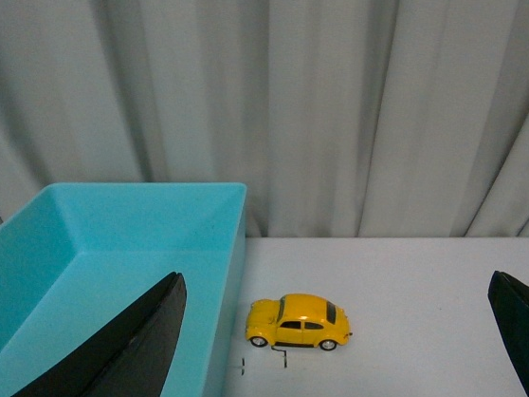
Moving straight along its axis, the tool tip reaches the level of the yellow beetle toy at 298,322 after 17.7 centimetres.
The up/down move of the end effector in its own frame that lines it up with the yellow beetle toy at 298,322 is 21.9 centimetres down.
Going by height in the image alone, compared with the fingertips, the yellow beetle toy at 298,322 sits lower.
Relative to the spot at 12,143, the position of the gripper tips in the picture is lower.
